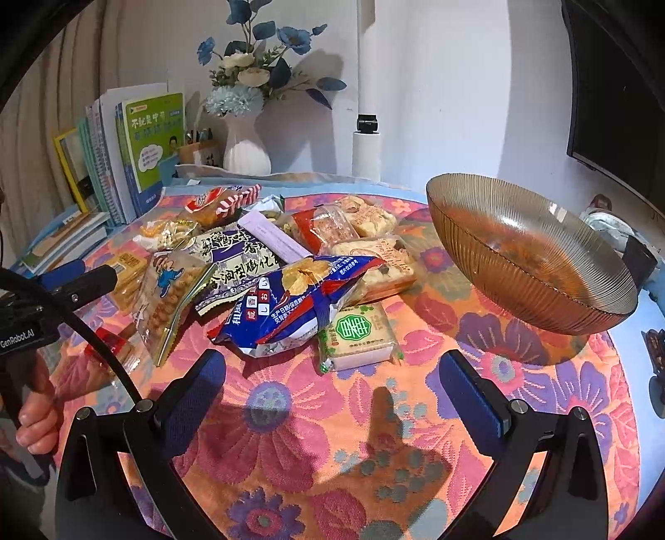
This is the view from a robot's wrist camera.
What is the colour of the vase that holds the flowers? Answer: The vase is white.
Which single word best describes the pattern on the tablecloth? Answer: Floral
What's the range from the camera to the green-label cracker pack at pixel column 360, row 337? Answer: about 16.3 cm
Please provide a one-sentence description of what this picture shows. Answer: A black gripper is positioned over a cloth-covered table holding a pile of packaged snacks and a bowl, with books and a vase of flowers behind them.
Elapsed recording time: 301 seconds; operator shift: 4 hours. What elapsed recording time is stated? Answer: The stated elapsed recording time is 301 seconds.
